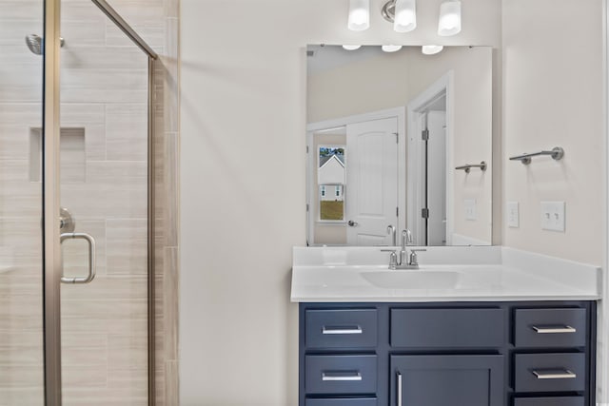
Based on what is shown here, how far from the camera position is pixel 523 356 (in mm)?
1404

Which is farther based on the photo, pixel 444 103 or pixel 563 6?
pixel 444 103

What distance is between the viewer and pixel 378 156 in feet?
6.40

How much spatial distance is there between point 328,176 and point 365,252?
41 cm

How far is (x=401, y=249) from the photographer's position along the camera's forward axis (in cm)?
194

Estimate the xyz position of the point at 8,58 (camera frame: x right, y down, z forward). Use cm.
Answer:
(-77, -37, 104)

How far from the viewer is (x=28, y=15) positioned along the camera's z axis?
106cm

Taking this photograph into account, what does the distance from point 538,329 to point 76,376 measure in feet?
5.25

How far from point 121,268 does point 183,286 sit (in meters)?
0.37

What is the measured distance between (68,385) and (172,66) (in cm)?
139

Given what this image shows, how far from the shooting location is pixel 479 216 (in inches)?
77.9

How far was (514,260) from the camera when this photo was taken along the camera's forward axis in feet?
6.25

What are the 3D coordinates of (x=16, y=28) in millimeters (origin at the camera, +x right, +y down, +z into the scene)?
(-751, -457, 1046)

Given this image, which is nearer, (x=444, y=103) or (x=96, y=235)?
(x=96, y=235)

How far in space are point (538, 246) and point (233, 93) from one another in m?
1.55

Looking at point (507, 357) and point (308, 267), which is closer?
point (507, 357)

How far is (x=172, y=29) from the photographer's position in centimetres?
191

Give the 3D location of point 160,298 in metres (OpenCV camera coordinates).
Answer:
(-0.70, 0.46, 1.93)

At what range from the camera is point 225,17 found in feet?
6.30

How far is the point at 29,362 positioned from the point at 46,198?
0.46m

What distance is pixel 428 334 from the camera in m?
1.40
